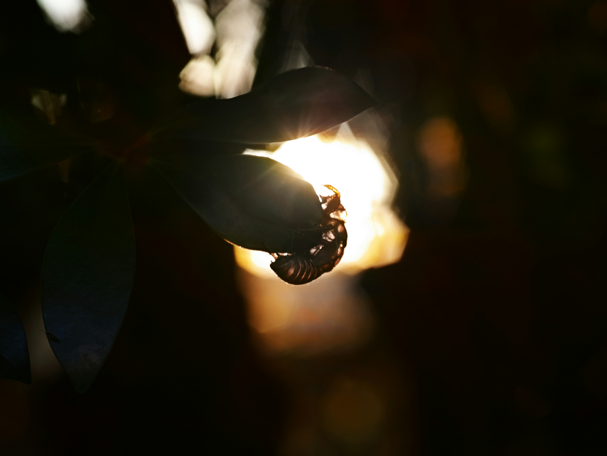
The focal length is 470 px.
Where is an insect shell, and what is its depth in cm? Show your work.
Location: (320, 252)
Endpoints: (291, 282), (344, 209)
Apparent size = sqrt((344 - 291)^2 + (282 - 209)^2) = 90 px
Real size: about 2.0 cm
Distance = focal length * real size / apparent size = 470 * 2.0 / 90 = 10.4 cm
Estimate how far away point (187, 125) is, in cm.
11.4
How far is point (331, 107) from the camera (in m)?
0.107
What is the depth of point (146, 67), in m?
0.148
